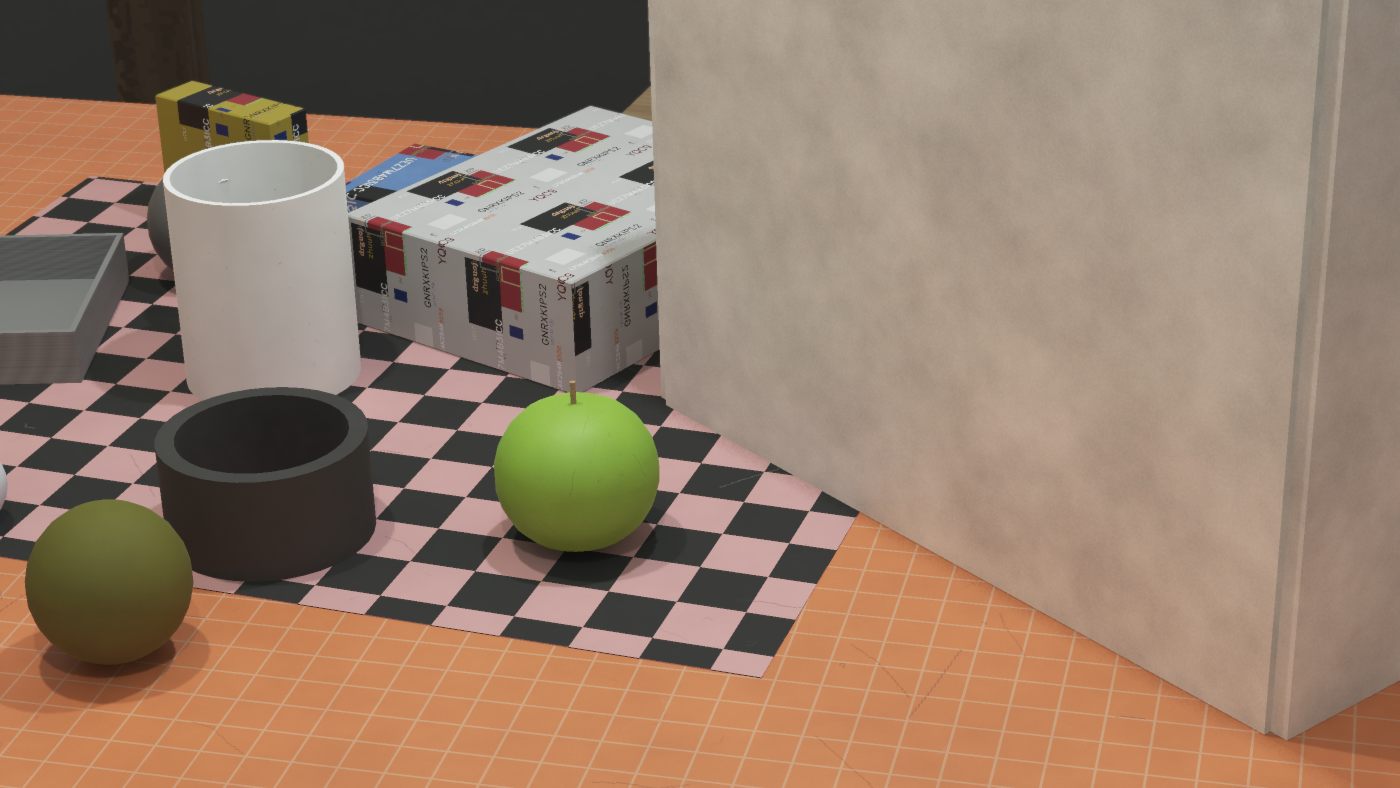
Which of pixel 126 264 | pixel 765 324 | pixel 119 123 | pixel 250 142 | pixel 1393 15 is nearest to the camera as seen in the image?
pixel 1393 15

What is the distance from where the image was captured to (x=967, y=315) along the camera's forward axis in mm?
1110

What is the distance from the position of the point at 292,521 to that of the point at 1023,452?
311mm

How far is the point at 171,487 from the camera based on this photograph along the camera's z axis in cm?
116.4

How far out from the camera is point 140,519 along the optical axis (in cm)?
108.8

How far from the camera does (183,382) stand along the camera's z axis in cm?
134.6

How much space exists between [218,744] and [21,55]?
3.220m

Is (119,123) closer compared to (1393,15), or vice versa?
(1393,15)

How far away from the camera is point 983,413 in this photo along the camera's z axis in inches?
44.09

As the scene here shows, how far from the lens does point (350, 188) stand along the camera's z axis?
1499mm

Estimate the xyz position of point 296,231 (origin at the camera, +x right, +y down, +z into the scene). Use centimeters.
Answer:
(-19.0, -7.7, 128.1)

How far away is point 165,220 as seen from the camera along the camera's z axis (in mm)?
1420

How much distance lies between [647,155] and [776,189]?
0.869ft

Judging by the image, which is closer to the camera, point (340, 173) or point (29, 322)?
point (340, 173)

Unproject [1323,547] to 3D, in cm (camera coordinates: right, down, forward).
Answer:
(23.1, 5.7, 100.9)

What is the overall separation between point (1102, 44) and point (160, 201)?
0.604 metres

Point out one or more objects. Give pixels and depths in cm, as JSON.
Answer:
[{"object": "ball", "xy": [109, 582], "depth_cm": 107.0}, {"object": "mug", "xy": [263, 268], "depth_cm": 128.2}]

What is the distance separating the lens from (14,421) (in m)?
1.311
